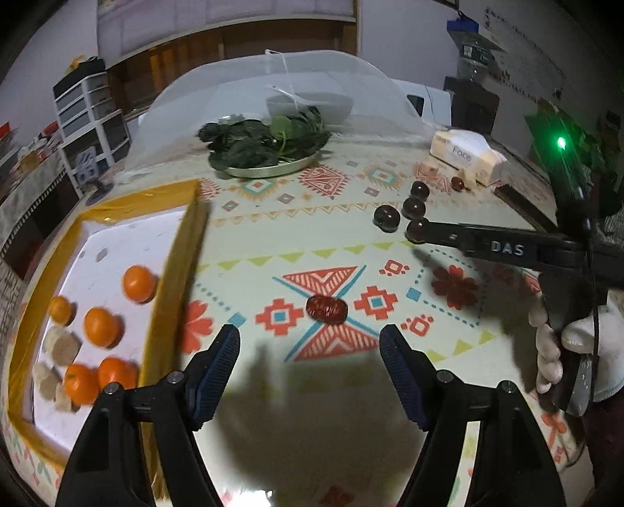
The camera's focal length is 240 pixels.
The yellow-rimmed tray seen at (180, 250) is how far from the camera in meters? Digits only.
Answer:
0.187
What is the Euclidean distance between the plums seen at (386, 218) and the point at (163, 126) in meters? Digits only.
Answer:
0.490
Say which is more distant from the camera: the wrinkled red date seen at (327, 307) or the tissue pack seen at (466, 156).
Answer:
tissue pack
For this photo, is the plums seen at (386, 218) or the point at (306, 88) closer to the camera?
Answer:
plums seen at (386, 218)
What distance is there between the yellow-rimmed tray seen at (180, 250) and the wrinkled red date seen at (327, 307) in meters? Digits only.
Answer:
0.133
